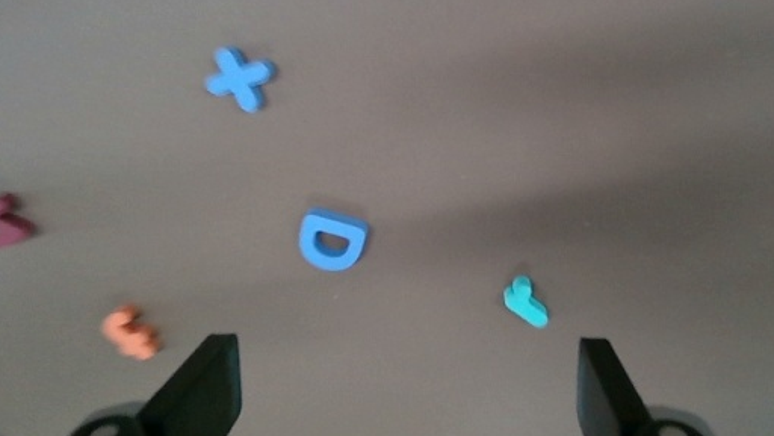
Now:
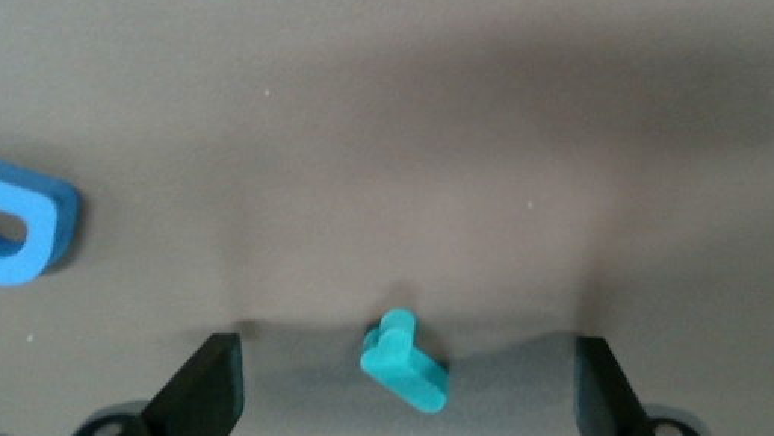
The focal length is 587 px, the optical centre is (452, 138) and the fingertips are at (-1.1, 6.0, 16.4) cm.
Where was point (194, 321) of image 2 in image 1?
[423, 284]
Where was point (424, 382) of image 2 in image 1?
[536, 311]
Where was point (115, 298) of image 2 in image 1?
[384, 274]
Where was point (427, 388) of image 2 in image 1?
[538, 314]
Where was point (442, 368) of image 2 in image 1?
[545, 304]
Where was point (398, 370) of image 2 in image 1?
[524, 306]
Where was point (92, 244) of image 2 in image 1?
[376, 247]
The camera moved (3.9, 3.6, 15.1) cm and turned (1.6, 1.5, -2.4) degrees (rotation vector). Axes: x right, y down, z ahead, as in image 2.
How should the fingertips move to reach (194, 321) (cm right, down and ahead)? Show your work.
Same point in image 1: (423, 284)
Lens distortion: small
With the camera's turn undone = (423, 284) rotated by (-1.6, -1.5, 2.4) degrees = (401, 300)
Parallax in x = 401 − 194 = 207 px
Pixels from centre = 401 − 452 = -51 px
Depth = (focal length × move right − pixels from centre × move ahead) / parallax = (587 × 3.9 − (-51) × 15.1) / 207 = (2289.3 − (-770.1)) / 207 = 3059.4 / 207 = 14.8 cm
Right of the camera = (x − centre x) × depth / focal length = (194 − 452) × 14.8 / 587 = -6.5 cm
Down from the camera = (y − centre y) × depth / focal length = (321 − 138) × 14.8 / 587 = 4.6 cm
Offset = (right, down, depth) − fingertips = (-6.5, 4.6, 14.8) − (-1.1, 6.0, 16.4) = (-5.4, -1.4, -1.6) cm
Between the fingers? no
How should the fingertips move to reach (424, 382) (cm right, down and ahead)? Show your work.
Same point in image 1: (536, 311)
Lens distortion: small
With the camera's turn undone = (536, 311) rotated by (-1.6, -1.5, 2.4) degrees = (513, 331)
Parallax in x = 513 − 424 = 89 px
Pixels from centre = 513 − 452 = 61 px
Depth = (focal length × move right − pixels from centre × move ahead) / parallax = (587 × 3.9 − 61 × 15.1) / 89 = (2289.3 − 921.1) / 89 = 1368.2 / 89 = 15.4 cm
Right of the camera = (x − centre x) × depth / focal length = (424 − 452) × 15.4 / 587 = -0.7 cm
Down from the camera = (y − centre y) × depth / focal length = (382 − 138) × 15.4 / 587 = 6.4 cm
Offset = (right, down, depth) − fingertips = (-0.7, 6.4, 15.4) − (-1.1, 6.0, 16.4) = (0.4, 0.4, -1.0) cm
Between the fingers? yes
